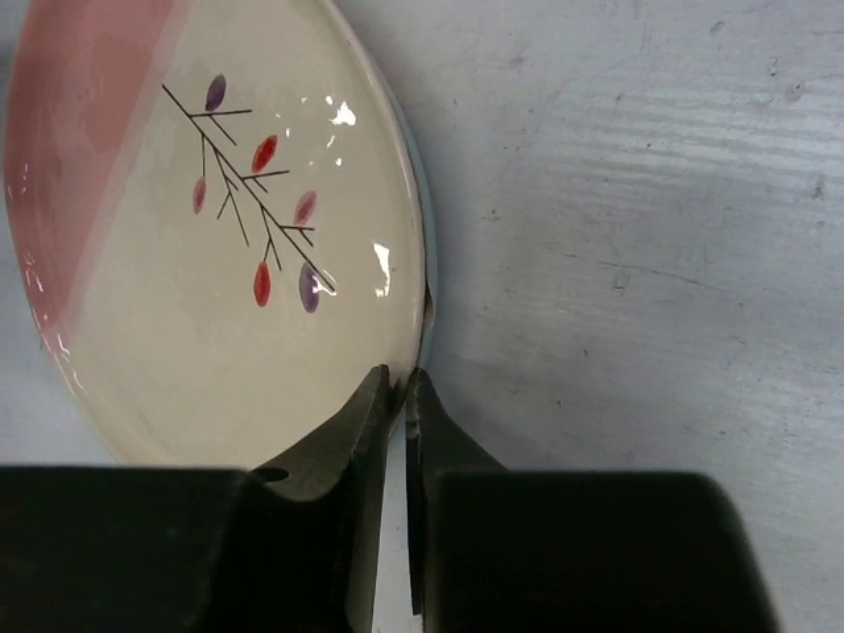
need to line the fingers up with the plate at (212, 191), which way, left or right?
left

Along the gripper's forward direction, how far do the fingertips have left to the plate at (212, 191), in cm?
around 6.7 centimetres

